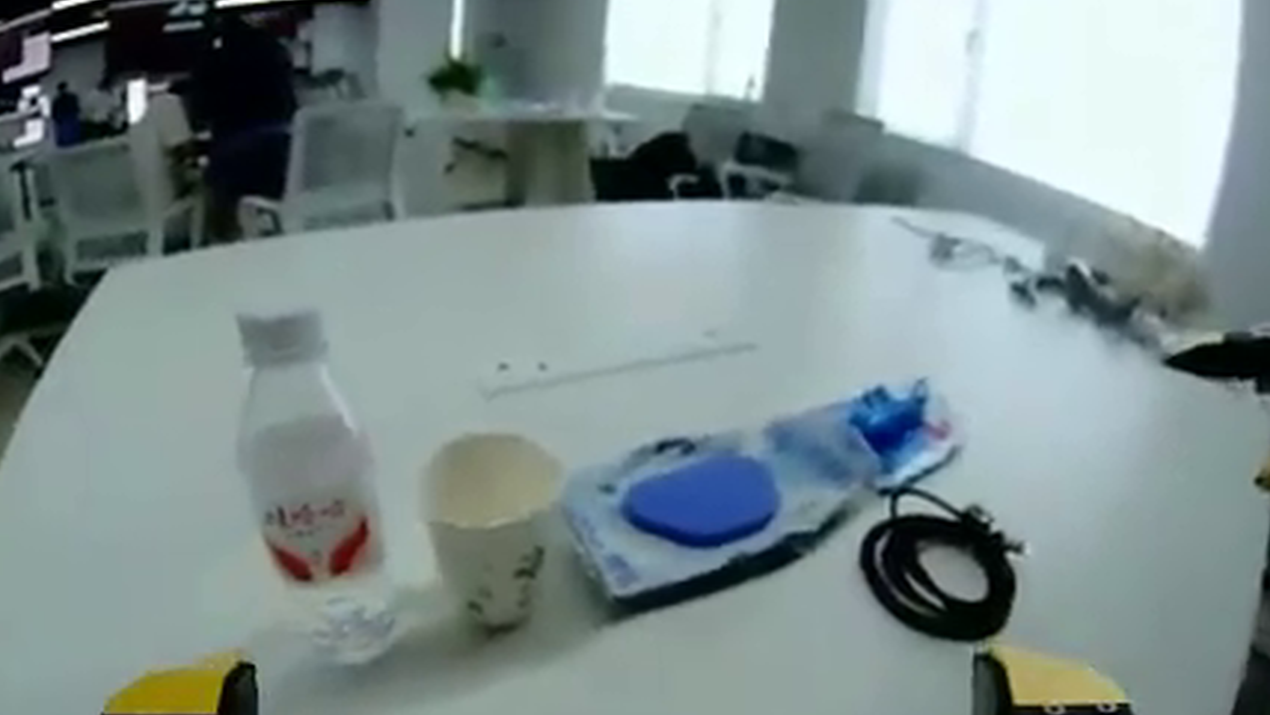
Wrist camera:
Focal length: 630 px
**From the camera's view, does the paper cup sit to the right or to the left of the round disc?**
Left

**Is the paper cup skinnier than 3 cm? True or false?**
False

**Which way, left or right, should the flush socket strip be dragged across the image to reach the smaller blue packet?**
Right

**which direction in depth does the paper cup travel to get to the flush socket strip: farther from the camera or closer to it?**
Farther

